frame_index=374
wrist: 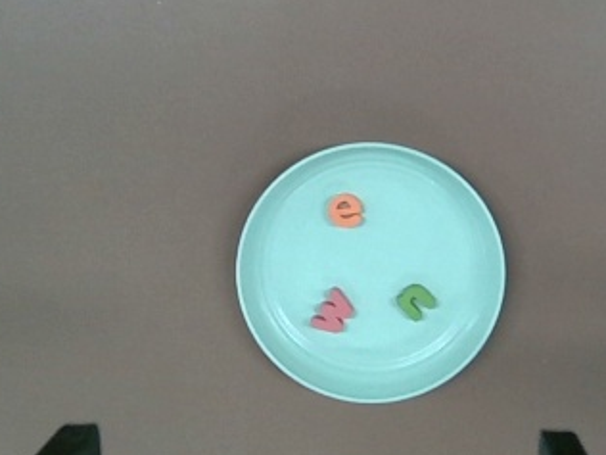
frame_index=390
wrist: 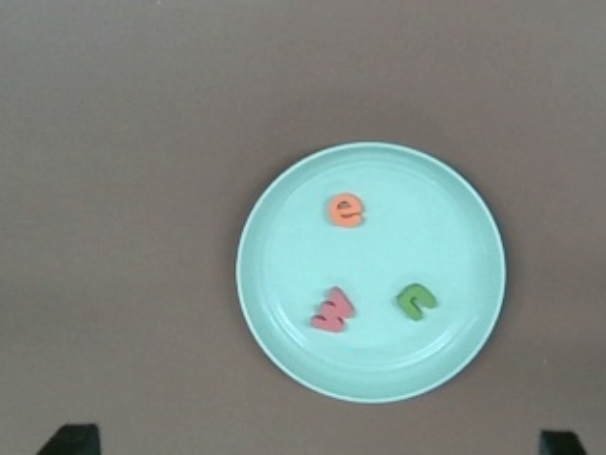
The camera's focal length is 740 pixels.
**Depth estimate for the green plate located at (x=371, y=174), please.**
around 55.1 centimeters

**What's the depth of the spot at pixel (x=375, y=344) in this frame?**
around 58.3 centimeters

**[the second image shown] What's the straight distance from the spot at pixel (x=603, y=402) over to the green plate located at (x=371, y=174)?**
around 25.7 centimeters

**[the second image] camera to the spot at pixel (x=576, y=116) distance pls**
around 52.7 centimeters

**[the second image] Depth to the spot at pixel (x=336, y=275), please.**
around 57.4 centimeters

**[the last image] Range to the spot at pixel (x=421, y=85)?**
around 53.7 centimeters

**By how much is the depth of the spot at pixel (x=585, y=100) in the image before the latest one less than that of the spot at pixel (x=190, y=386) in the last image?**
8.8 centimeters

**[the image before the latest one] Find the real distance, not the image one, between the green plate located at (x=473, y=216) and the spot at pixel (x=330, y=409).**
around 19.4 centimeters

